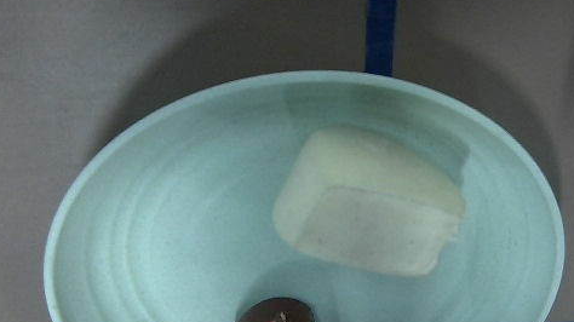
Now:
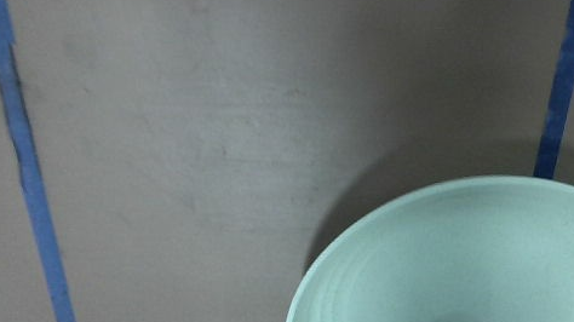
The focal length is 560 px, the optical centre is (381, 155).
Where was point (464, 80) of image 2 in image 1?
out of view
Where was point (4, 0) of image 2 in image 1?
out of view
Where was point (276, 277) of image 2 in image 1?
[46, 231]
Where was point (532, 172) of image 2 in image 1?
[363, 66]
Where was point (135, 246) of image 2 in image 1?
out of view
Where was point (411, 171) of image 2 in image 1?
[194, 75]
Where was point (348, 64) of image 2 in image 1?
out of view
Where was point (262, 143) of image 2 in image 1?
out of view
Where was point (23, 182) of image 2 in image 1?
out of view
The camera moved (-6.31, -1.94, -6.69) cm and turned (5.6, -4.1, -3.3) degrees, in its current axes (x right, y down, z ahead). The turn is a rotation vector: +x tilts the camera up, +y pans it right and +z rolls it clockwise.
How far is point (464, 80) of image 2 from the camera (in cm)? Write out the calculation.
Same point in image 1: out of view, so can't triangulate
Depth ≈ 24.6 cm
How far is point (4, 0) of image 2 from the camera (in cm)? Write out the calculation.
Same point in image 1: out of view, so can't triangulate
Depth ≈ 22.4 cm
